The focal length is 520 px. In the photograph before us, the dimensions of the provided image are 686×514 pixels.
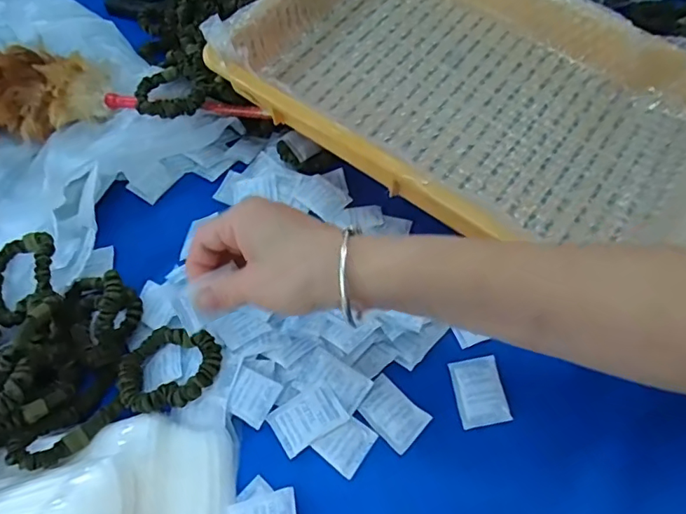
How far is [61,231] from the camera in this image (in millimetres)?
456

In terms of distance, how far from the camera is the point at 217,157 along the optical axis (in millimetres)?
514

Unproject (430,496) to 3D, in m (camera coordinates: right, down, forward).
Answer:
(0.054, 0.149, 0.328)

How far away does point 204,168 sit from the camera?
51.3 cm

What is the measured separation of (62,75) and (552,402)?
0.53 metres

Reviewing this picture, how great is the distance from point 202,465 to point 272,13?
372mm

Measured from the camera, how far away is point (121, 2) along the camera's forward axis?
70.1 centimetres

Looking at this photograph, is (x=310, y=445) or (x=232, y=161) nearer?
(x=310, y=445)

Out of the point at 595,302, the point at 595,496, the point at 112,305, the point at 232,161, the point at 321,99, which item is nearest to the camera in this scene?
the point at 595,302

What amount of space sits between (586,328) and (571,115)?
26.5 centimetres

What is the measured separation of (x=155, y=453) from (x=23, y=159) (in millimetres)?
352

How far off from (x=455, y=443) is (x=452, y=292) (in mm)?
129

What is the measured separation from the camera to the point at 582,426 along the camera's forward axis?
13.36 inches

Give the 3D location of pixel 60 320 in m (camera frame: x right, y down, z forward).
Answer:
(-0.217, 0.049, 0.393)

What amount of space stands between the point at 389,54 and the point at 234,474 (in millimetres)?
381

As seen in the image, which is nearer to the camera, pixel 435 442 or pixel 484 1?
pixel 435 442

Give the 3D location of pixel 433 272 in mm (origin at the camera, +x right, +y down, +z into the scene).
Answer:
(45, 8, 264)

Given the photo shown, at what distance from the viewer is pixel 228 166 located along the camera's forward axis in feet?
1.67

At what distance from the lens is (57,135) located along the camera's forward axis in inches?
20.14

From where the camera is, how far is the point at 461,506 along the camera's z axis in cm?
32.5

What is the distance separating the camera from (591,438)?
335mm

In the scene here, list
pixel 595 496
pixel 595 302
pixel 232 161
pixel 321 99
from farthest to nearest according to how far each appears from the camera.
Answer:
pixel 232 161, pixel 321 99, pixel 595 496, pixel 595 302

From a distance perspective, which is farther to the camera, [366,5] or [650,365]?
[366,5]
